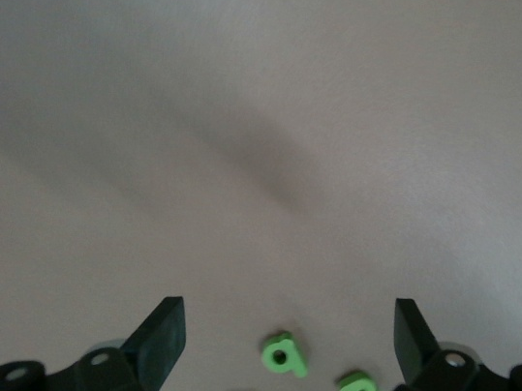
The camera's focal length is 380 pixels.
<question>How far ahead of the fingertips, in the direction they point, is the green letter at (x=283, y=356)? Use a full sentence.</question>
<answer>The approach depth from the fingertips to the green letter at (x=283, y=356) is about 0.092 m.</answer>
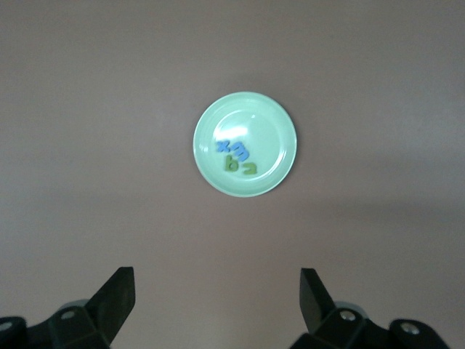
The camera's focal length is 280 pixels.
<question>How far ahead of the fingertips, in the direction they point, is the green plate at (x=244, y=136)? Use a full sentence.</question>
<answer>The approach depth from the fingertips to the green plate is about 0.407 m.</answer>
